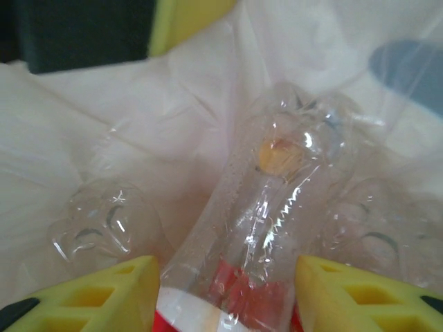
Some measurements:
Pixel (103, 59) or pixel (323, 243), which one's closer?
a) pixel (323, 243)
b) pixel (103, 59)
b)
i need the depth for pixel (42, 218)
a) 15.9 centimeters
b) 10.0 centimeters
c) 25.3 centimeters
a)
Where along the depth axis is pixel (127, 40), counting from the camera?
a) 4.3 centimeters
b) 7.6 centimeters
b)
From the camera's viewpoint, is pixel (374, 151) closer in than pixel (169, 36)?
a) Yes
b) No
b)
Can you measure pixel (42, 218) to pixel (323, 243)?
a) 36.6 centimeters
b) 24.3 centimeters
c) 16.1 centimeters
c)
How far is pixel (5, 198) from where the picture was taken?
a) 14.0 centimeters
b) 9.8 centimeters
c) 20.0 centimeters
d) 6.9 centimeters
a)
What is the distance between pixel (374, 151) and pixel (127, 40), measured point to point?
a) 7.1 centimeters
b) 2.0 centimeters
c) 13.2 centimeters
d) 3.8 centimeters
c)
